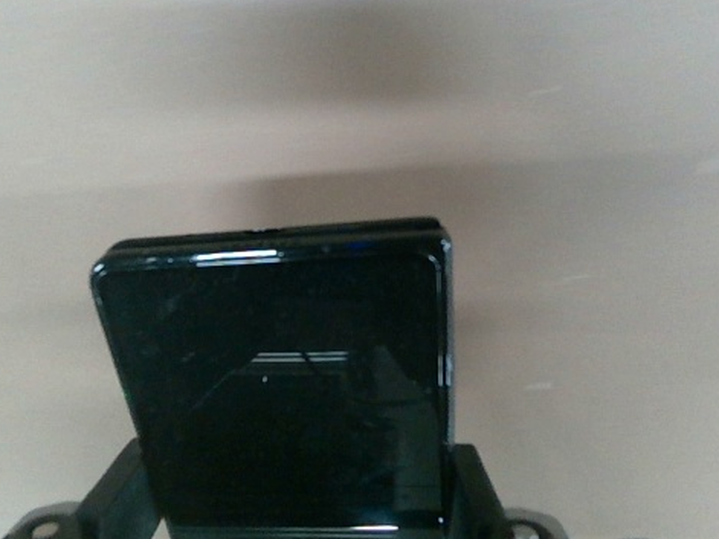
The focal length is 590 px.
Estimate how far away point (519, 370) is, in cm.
21.0
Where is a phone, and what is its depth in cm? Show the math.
Pixel: (284, 355)
Edge pixels: (133, 419), (451, 415)
Apparent span = √((451 − 133)² + (419 − 415)²) = 318 px
Real span ≈ 7.0 cm
Depth = focal length × real span ÷ apparent span = 590 × 7.0 ÷ 318 = 13.0 cm
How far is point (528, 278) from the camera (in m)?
0.196
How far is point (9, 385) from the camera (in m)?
0.225
